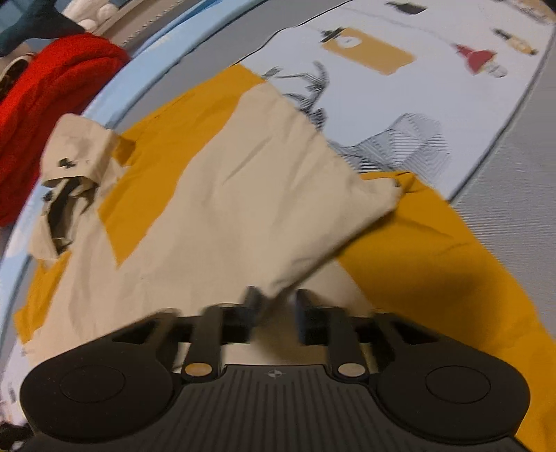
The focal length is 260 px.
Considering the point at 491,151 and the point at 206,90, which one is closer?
the point at 491,151

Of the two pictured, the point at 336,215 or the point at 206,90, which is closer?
the point at 336,215

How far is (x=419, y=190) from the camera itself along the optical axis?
0.549ft

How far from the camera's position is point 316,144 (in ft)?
0.58

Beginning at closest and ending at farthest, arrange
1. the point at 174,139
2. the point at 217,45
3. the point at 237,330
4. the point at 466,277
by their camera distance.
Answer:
the point at 237,330, the point at 466,277, the point at 174,139, the point at 217,45

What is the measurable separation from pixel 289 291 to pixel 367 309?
0.05m

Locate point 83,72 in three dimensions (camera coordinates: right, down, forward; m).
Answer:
(-0.422, -0.354, 0.370)

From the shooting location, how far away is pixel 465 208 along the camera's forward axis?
151 mm

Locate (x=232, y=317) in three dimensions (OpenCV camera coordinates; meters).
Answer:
(-0.016, 0.031, 0.094)

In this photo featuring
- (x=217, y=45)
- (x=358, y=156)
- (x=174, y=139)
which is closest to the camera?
(x=358, y=156)

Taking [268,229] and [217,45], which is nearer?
[268,229]

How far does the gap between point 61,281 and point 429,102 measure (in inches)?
18.64

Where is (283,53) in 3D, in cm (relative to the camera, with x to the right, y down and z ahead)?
(1.0, -23.7, 28.3)

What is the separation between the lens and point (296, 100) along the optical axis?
241 mm

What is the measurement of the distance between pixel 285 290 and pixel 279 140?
11.1 centimetres

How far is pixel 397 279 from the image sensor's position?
0.15 metres

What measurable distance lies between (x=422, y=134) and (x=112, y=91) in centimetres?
57.1

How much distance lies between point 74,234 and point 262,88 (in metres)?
0.33

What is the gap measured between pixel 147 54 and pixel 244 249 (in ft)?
1.81

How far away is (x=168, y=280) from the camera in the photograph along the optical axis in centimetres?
20.5

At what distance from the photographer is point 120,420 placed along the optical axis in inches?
1.39

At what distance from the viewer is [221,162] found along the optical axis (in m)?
0.21

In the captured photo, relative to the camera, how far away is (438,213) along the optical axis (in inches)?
6.19
